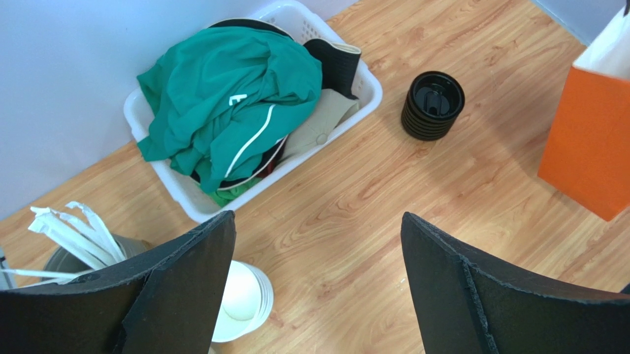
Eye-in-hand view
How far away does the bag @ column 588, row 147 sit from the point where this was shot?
About 39.8cm.
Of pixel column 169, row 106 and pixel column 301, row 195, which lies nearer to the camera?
Pixel column 169, row 106.
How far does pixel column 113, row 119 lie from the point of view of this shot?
About 53.6cm.
